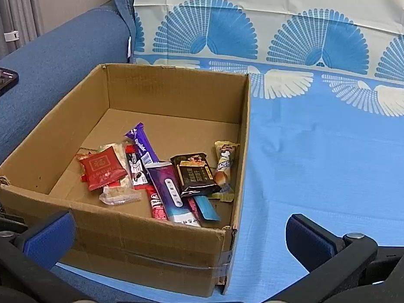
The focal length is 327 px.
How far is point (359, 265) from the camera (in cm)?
7.0
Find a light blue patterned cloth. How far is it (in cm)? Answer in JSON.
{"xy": [379, 151], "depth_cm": 54.8}
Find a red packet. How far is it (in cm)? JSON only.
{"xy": [102, 170], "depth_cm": 43.6}
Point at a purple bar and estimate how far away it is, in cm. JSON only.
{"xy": [143, 145], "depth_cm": 50.6}
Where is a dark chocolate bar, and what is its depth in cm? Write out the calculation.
Location: (194, 178)
Edge pixels: (177, 179), (211, 170)
Apparent span = √((211 - 177)² + (179 - 170)²) = 35 px
Physical span ≈ 4.9 cm
Depth = focal length · physical span / apparent span = 327 · 4.9 / 35 = 45.8 cm
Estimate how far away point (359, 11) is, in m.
0.683
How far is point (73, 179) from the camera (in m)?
0.475
